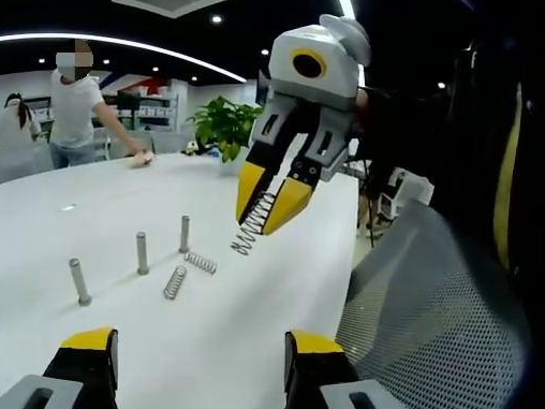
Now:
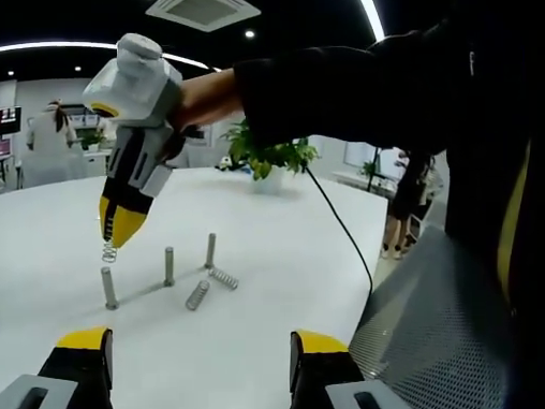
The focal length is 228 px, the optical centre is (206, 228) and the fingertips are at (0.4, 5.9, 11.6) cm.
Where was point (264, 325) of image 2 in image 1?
[248, 310]
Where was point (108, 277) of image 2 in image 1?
[78, 269]
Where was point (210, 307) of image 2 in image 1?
[189, 294]
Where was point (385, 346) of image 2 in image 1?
[372, 326]
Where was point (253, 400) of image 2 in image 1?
[246, 393]
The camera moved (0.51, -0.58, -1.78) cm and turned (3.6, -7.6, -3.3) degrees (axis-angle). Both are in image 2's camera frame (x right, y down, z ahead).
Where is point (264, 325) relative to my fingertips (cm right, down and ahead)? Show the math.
Match in image 1: (248, 310)
Lens distortion: too large to triangulate
Depth ≈ 25.5 cm
Right of the camera ≈ 7.1 cm
Down from the camera ≈ 12.0 cm
Offset = (right, down, depth) − fingertips = (7.1, 12.0, 25.5) − (0.4, 5.9, 11.6) = (6.7, 6.1, 13.9) cm
Between the fingers? no
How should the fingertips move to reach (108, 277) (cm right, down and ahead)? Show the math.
Match in image 1: (78, 269)
Lens distortion: too large to triangulate
Depth ≈ 24.1 cm
Right of the camera ≈ -11.2 cm
Down from the camera ≈ 5.6 cm
Offset = (right, down, depth) − fingertips = (-11.2, 5.6, 24.1) − (0.4, 5.9, 11.6) = (-11.6, -0.3, 12.5) cm
Between the fingers? no
